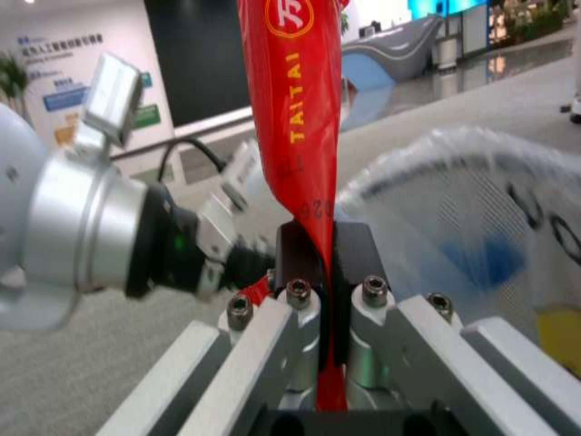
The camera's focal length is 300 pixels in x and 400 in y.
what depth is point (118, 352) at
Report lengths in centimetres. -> 87.5 cm or so.
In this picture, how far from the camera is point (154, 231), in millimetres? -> 188 mm or so.
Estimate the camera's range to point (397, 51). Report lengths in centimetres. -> Looks like 560.5 cm.
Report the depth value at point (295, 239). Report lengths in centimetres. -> It's roughly 11.1 cm from the lens.
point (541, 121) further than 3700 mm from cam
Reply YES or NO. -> NO
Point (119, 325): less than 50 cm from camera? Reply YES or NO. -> NO
